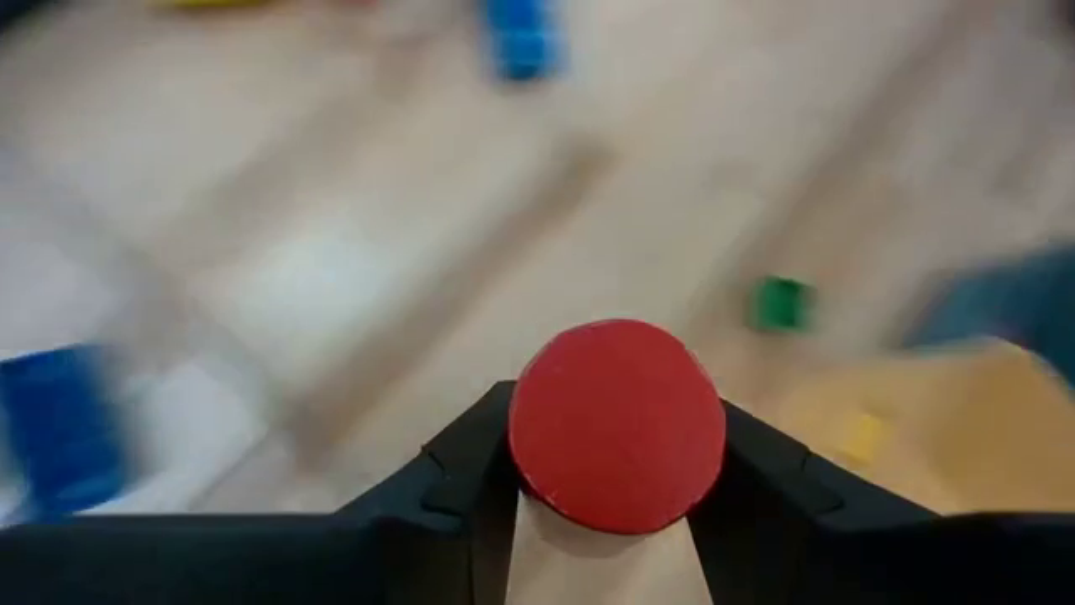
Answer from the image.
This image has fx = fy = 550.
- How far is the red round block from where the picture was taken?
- ~7.3cm
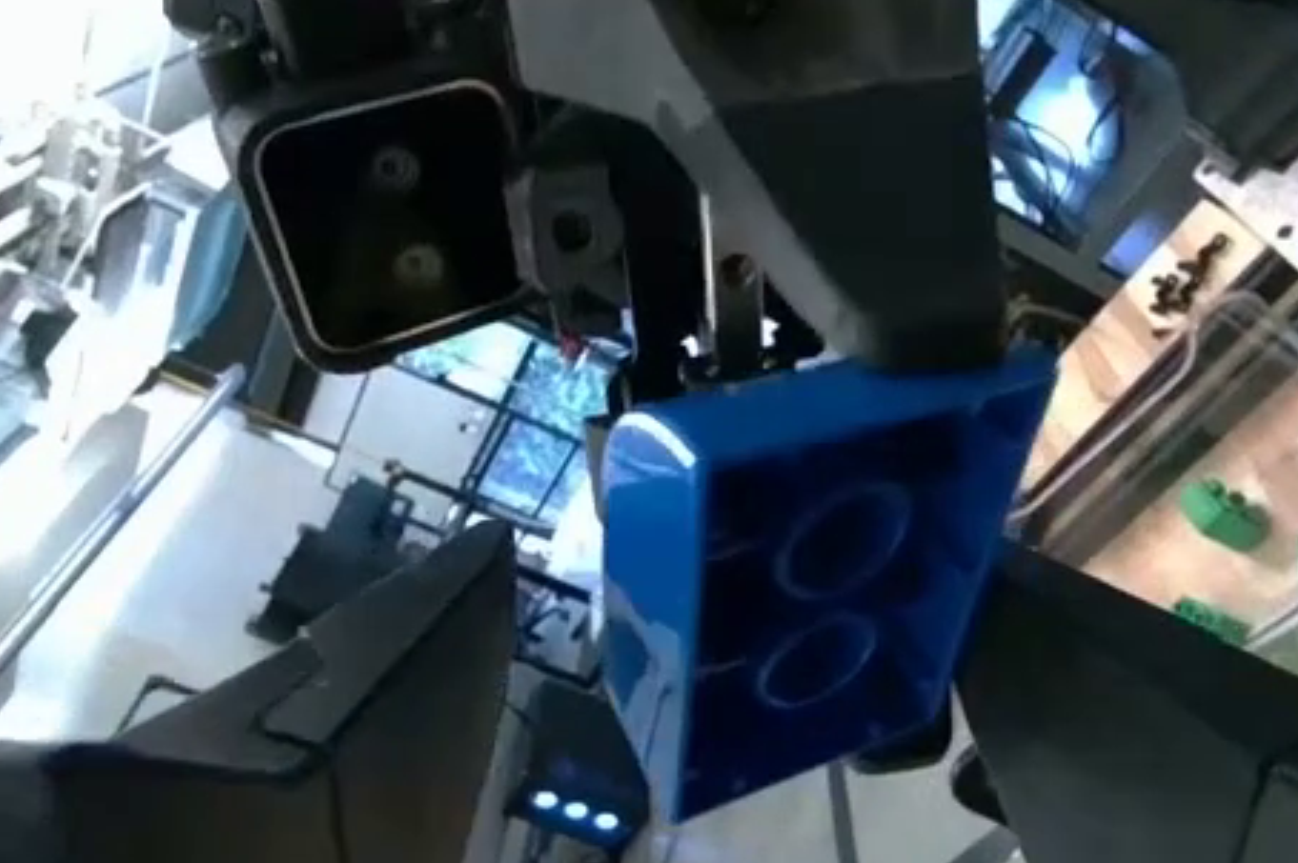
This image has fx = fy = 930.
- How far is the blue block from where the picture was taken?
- ~7.5cm
